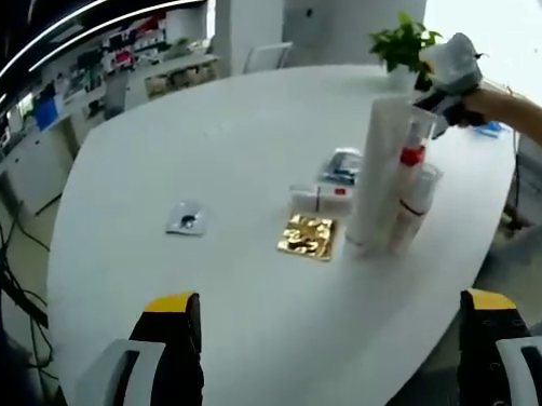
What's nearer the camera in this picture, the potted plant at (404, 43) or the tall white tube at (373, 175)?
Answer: the tall white tube
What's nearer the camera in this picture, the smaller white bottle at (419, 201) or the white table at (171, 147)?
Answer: the smaller white bottle
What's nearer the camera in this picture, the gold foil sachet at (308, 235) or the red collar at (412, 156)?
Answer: the red collar
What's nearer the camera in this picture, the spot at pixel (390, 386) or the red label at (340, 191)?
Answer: the spot at pixel (390, 386)
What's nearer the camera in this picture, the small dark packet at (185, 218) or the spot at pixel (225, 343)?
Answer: the spot at pixel (225, 343)
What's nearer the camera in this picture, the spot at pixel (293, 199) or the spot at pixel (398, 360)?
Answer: the spot at pixel (398, 360)
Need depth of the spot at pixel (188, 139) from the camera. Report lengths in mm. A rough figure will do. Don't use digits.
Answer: five hundred four millimetres
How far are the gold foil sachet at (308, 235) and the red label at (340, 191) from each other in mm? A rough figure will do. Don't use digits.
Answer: seventy-three millimetres
